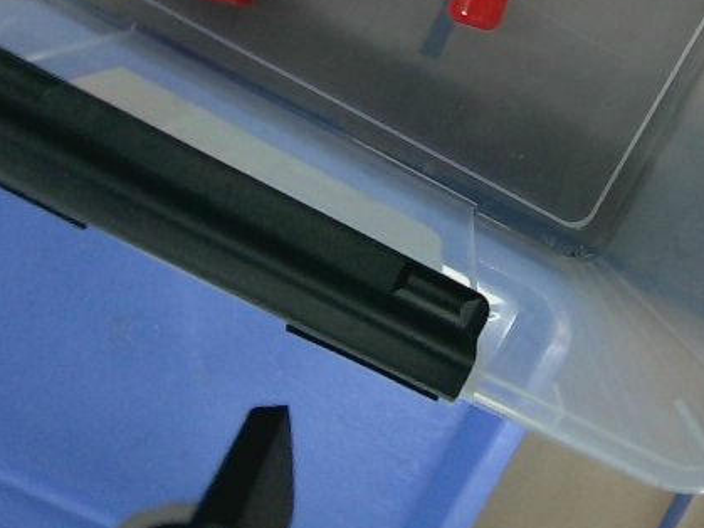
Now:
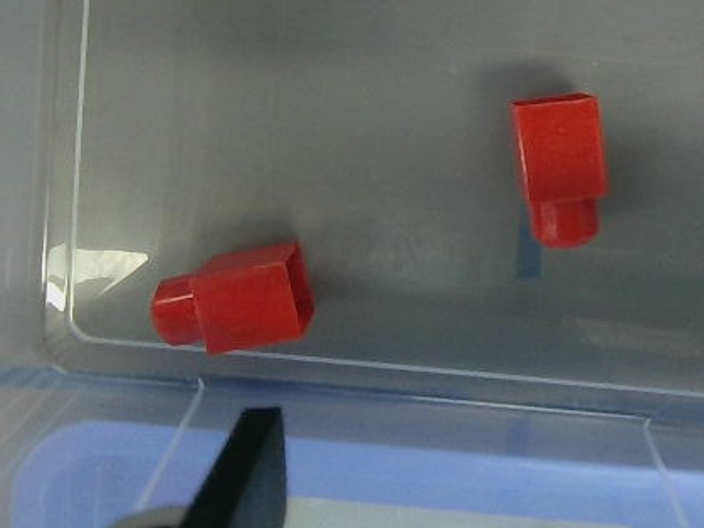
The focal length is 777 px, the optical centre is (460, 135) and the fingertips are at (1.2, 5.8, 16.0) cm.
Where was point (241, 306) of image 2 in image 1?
out of view
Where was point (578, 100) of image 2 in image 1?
out of view
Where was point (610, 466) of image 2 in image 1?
[434, 214]
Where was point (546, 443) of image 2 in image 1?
[393, 182]
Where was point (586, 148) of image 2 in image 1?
out of view
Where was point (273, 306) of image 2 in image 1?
out of view
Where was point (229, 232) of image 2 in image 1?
out of view
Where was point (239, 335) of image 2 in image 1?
out of view
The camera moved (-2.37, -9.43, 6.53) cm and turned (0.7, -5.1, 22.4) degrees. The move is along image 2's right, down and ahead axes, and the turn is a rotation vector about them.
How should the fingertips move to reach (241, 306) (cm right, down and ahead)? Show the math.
In image 1: out of view, so can't triangulate
Depth ≈ 29.2 cm
Right of the camera = (x - centre x) * depth / focal length = (241 - 460) * 29.2 / 777 = -8.2 cm
Down from the camera = (y - centre y) * depth / focal length = (306 - 135) * 29.2 / 777 = 6.4 cm
Offset = (right, down, depth) - fingertips = (-8.2, 6.4, 29.2) - (1.2, 5.8, 16.0) = (-9.4, 0.6, 13.2) cm
Between the fingers? no
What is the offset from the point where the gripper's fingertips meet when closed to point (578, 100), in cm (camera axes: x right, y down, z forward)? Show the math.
In image 1: out of view, so can't triangulate
Depth ≈ 28.8 cm
Right of the camera = (x - centre x) * depth / focal length = (578 - 460) * 28.8 / 777 = 4.4 cm
Down from the camera = (y - centre y) * depth / focal length = (100 - 135) * 28.8 / 777 = -1.3 cm
Offset = (right, down, depth) - fingertips = (4.4, -1.3, 28.8) - (1.2, 5.8, 16.0) = (3.2, -7.1, 12.8) cm
Between the fingers? no
